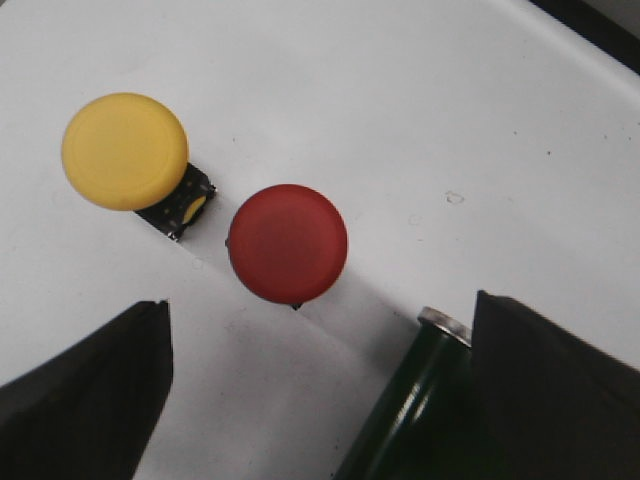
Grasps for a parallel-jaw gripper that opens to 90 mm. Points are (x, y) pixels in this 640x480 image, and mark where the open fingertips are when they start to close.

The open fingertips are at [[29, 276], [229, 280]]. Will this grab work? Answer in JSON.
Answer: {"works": false, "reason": "misses"}

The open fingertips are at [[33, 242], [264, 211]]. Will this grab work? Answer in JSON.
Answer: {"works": false, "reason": "blocked"}

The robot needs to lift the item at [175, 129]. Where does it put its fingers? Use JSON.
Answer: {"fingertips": [[75, 226], [212, 126]]}

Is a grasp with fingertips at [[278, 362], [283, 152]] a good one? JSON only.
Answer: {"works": true}

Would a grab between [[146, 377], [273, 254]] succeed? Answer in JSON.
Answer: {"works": false, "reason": "finger_hits_object"}

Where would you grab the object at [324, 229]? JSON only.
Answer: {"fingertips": [[207, 226], [362, 278]]}

